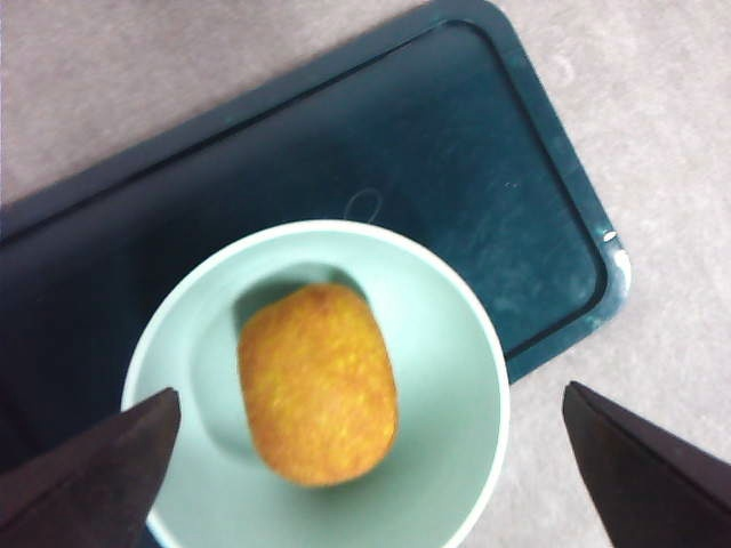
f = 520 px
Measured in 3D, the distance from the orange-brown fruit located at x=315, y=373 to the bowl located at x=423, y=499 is 0.062 meters.
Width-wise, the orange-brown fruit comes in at 0.053 meters.
